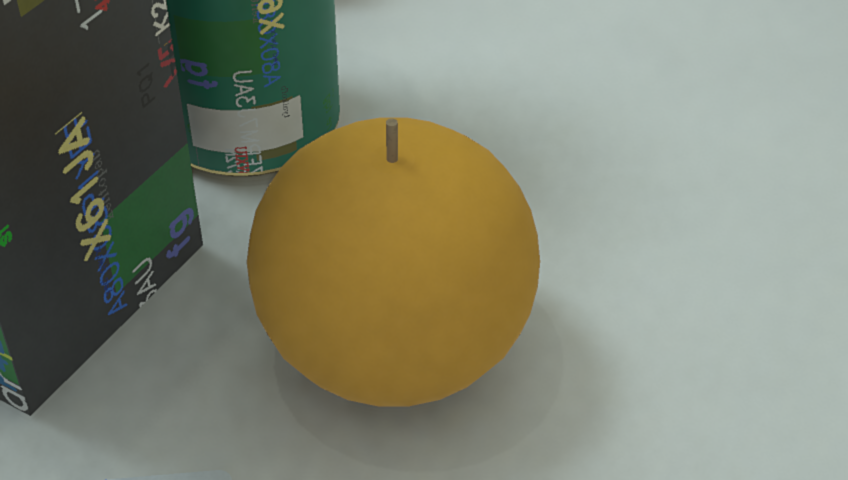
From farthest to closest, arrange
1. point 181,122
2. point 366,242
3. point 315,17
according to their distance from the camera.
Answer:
point 315,17, point 181,122, point 366,242

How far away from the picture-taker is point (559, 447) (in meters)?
0.308

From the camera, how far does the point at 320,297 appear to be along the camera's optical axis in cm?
27.9

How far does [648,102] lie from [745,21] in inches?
2.19

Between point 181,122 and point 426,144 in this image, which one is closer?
point 426,144

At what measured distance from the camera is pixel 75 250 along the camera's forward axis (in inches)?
12.00

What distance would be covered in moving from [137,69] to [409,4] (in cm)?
15.3

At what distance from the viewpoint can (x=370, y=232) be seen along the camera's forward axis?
27.6 cm

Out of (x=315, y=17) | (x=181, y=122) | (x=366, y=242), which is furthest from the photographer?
(x=315, y=17)

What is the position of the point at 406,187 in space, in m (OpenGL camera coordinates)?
(-0.004, 0.011, -0.281)

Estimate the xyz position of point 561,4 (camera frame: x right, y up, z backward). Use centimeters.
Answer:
(4.5, 7.7, -43.6)

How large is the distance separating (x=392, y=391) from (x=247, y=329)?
2.30 inches

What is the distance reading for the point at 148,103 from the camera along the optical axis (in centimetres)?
30.9

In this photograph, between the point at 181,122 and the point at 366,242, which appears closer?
the point at 366,242

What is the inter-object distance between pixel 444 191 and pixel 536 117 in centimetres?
11.9

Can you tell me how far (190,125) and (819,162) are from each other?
177mm

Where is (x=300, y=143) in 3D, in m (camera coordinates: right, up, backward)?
(-0.034, 0.027, -0.369)

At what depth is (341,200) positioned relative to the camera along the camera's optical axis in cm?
28.0

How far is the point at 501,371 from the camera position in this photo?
32.4cm

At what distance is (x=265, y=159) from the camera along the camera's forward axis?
36.7cm

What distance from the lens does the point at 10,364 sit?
0.987 feet

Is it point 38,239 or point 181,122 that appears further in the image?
point 181,122

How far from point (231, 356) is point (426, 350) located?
67mm
